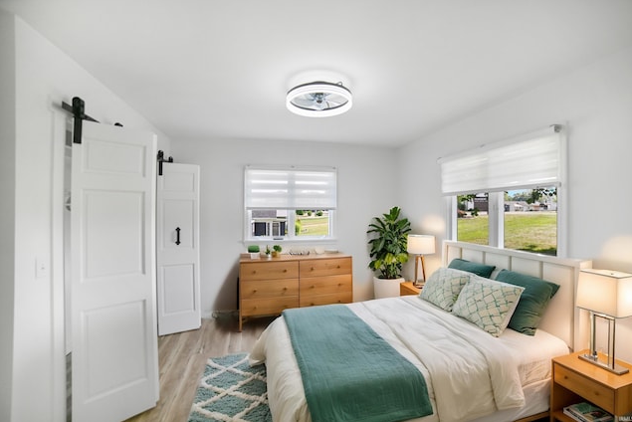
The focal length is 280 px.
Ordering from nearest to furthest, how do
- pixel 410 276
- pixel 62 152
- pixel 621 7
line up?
pixel 621 7 < pixel 62 152 < pixel 410 276

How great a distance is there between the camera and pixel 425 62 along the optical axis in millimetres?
1922

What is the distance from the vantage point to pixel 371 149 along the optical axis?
14.4ft

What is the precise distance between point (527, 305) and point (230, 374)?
8.14 ft

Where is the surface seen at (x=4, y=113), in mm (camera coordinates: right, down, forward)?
(-1594, -497, 1449)

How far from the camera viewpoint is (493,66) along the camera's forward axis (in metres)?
1.98

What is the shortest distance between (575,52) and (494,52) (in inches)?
21.2

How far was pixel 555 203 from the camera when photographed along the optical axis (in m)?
2.35

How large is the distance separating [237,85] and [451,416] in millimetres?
2639

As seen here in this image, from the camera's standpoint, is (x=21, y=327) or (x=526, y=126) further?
(x=526, y=126)

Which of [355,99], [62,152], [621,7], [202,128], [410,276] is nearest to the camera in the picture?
[621,7]

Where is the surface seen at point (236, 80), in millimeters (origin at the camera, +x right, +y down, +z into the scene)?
(-613, -1010, 2177)

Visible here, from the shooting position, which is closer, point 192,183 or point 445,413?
point 445,413

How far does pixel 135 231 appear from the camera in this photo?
6.77ft

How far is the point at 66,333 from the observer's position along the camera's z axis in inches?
73.0

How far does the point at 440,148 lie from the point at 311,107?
6.20 feet

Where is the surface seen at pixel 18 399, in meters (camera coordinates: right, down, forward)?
(-1.53, 0.97, 1.46)

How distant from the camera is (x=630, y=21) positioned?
1534 mm

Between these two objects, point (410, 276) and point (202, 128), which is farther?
point (410, 276)

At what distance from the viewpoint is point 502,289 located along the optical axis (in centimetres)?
217

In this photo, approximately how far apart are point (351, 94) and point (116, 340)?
8.38 feet

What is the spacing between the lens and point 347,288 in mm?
3781

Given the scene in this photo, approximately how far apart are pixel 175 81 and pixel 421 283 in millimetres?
3417
